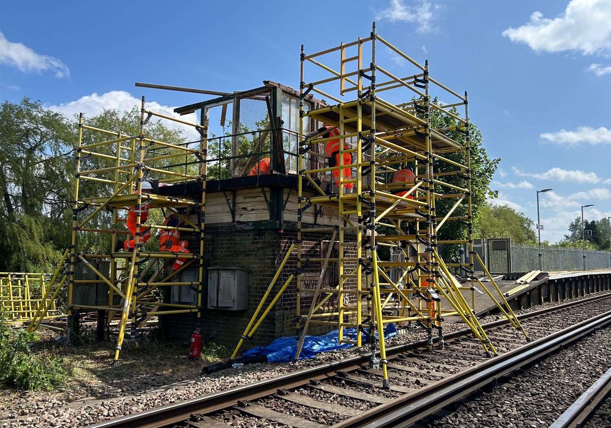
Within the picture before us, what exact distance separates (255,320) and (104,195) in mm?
19627

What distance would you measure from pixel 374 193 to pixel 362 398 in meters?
3.45

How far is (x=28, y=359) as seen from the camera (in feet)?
25.7

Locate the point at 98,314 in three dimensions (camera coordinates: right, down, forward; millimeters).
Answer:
(-4693, 2292, 11257)

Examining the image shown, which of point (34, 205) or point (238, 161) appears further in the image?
point (34, 205)

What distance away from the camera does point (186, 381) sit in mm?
7680

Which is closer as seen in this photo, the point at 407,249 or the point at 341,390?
the point at 341,390

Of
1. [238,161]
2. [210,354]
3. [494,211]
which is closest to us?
[210,354]

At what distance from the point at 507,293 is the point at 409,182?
10.6m

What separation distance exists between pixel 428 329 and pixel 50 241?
2031 cm

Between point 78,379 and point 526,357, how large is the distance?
7.84 meters

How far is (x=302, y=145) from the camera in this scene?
1003 cm

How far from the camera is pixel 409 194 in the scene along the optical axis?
9194 millimetres

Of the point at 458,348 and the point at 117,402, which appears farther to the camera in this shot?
the point at 458,348

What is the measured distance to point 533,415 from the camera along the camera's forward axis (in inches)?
237

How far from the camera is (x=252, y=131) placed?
1137 cm

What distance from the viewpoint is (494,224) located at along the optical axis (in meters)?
63.7

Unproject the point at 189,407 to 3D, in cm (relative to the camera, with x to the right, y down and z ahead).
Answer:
(-138, 231, 590)

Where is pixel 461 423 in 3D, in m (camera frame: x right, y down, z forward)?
(1.83, 2.45, 5.72)

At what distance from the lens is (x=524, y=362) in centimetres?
868

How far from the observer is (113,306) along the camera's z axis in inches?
451

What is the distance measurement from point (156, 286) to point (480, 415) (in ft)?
23.7

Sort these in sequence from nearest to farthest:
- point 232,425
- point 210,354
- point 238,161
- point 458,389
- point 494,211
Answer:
1. point 232,425
2. point 458,389
3. point 210,354
4. point 238,161
5. point 494,211
